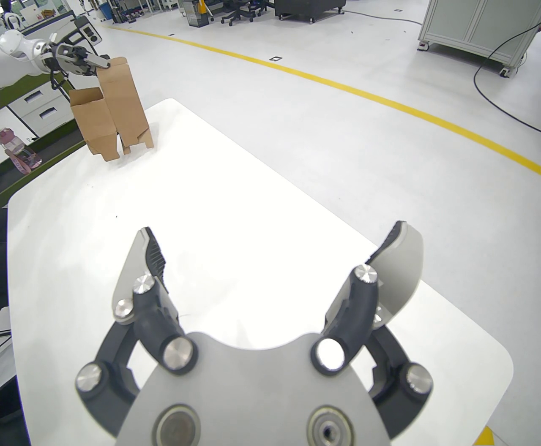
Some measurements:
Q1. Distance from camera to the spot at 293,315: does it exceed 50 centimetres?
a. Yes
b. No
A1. b.

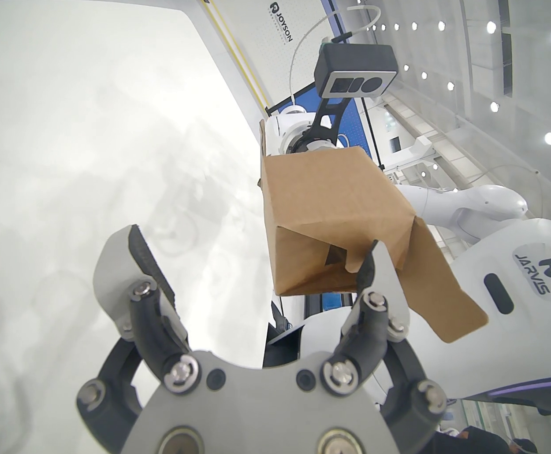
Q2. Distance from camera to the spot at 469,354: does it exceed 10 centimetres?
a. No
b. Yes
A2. b.

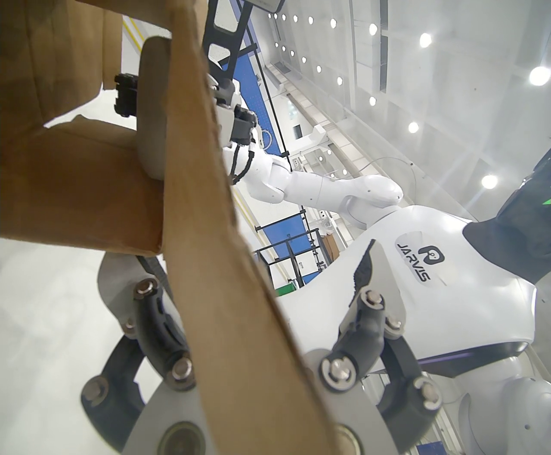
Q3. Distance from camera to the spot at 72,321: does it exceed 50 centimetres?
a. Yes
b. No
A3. b.

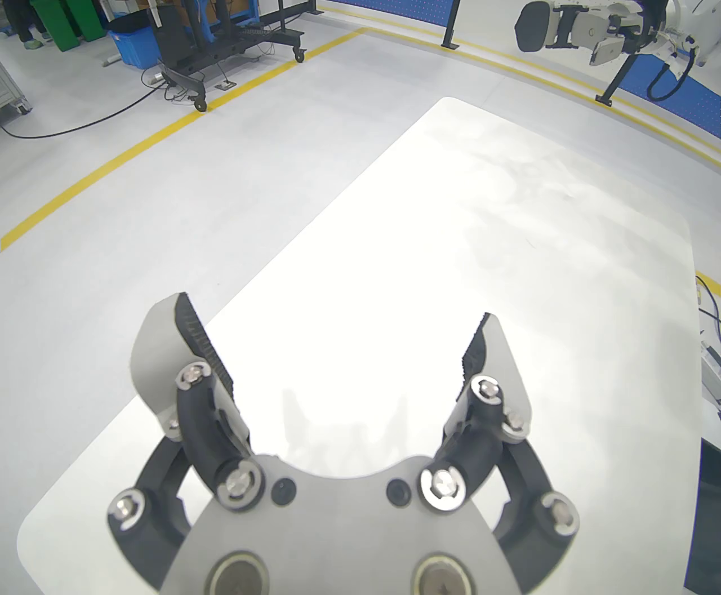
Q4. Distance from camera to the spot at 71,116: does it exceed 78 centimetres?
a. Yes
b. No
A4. a.

